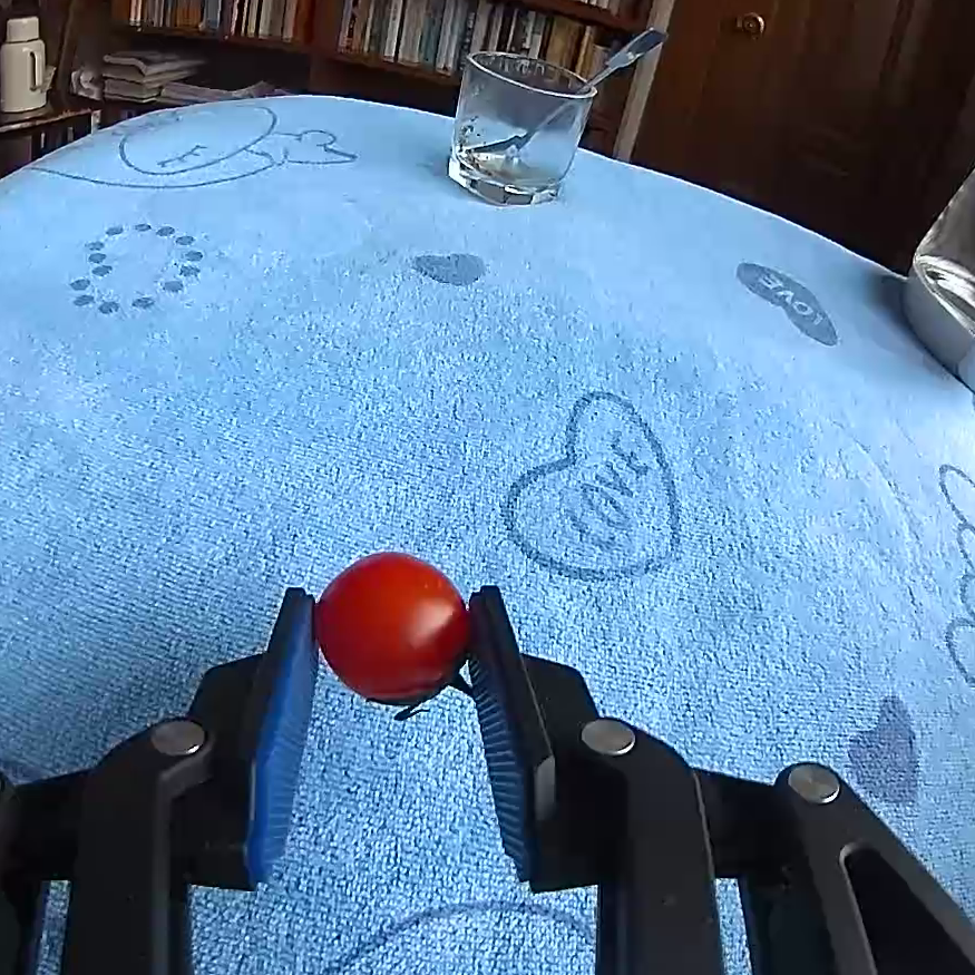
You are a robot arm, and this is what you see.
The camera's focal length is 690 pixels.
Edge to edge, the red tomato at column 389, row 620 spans 25 millimeters.
